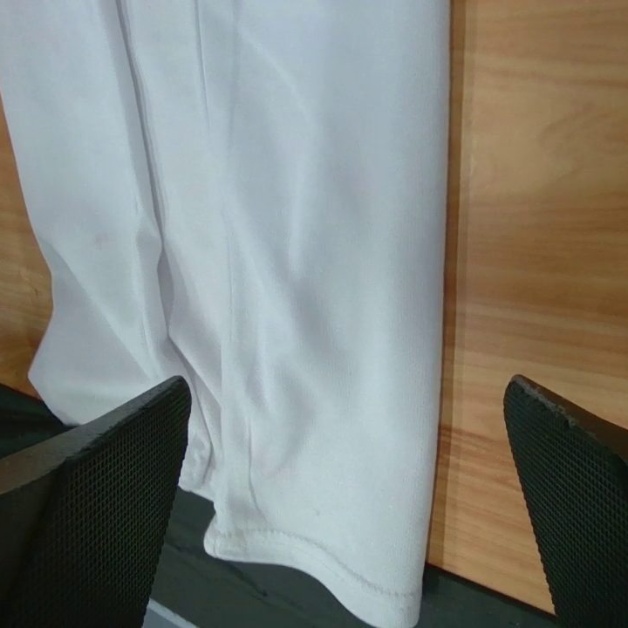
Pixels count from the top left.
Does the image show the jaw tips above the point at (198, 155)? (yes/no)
no
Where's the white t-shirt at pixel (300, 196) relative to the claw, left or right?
left
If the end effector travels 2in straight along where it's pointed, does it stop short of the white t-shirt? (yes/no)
yes
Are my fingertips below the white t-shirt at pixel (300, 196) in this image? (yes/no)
yes
